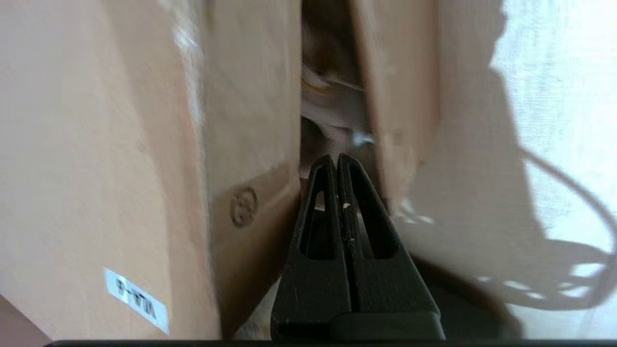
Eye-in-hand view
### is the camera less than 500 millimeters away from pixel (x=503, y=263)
yes

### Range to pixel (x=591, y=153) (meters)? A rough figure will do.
0.25 meters

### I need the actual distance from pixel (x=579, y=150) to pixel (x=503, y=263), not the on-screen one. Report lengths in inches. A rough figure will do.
7 inches

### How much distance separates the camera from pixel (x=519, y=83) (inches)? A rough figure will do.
10 inches

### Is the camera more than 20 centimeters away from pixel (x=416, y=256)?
yes

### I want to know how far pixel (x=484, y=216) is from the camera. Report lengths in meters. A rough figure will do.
0.35 meters

